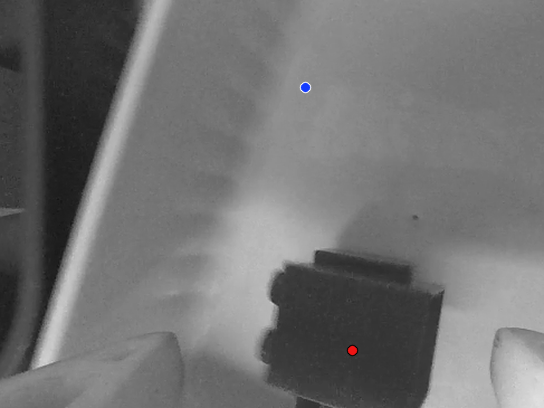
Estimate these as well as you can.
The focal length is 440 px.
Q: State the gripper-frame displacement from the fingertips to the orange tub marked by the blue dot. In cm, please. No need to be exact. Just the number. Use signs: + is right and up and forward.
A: -1, 3, 10
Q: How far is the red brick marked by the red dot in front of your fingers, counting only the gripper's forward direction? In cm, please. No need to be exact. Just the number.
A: 1
